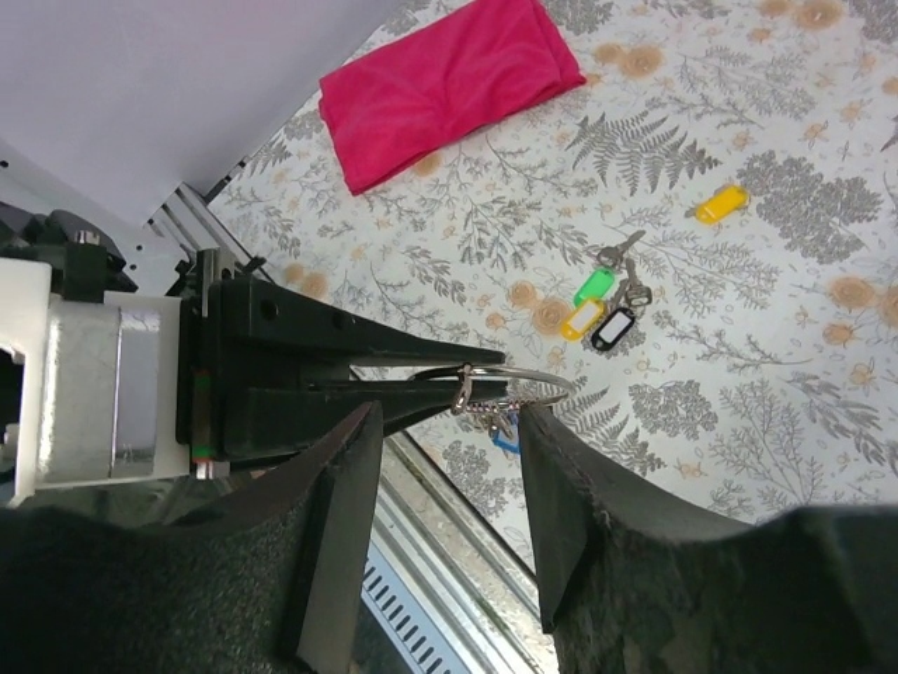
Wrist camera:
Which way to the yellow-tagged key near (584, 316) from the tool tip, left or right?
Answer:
Right.
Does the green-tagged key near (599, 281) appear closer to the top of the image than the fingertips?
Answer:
Yes.
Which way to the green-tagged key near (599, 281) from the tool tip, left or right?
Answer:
Right.
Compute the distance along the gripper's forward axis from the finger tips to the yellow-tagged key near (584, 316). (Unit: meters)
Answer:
0.274 meters.
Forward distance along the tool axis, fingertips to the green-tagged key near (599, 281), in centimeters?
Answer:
30.6 centimeters.
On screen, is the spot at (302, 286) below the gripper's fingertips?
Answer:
No.
